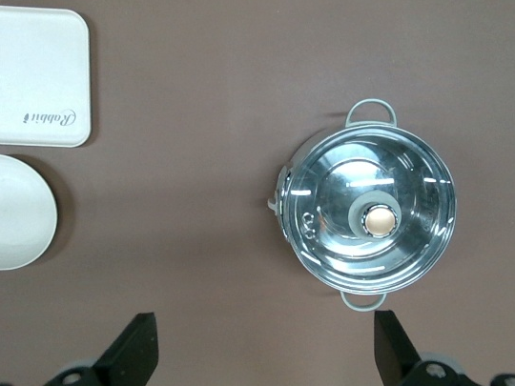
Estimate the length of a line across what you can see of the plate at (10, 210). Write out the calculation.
Physical size ≈ 18.0 cm
Opposite edges: (20, 160), (20, 267)
Size in pixels = 267 − 160 = 107 px
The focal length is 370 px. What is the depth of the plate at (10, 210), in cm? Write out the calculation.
Depth = focal length × physical size ÷ size in pixels = 370 × 18.0 ÷ 107 = 62.2 cm
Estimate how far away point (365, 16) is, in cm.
60.3
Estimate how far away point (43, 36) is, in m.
0.59
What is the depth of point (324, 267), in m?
0.52
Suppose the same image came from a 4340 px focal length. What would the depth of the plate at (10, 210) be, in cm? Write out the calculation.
Depth = focal length × physical size ÷ size in pixels = 4340 × 18.0 ÷ 107 = 730.1 cm
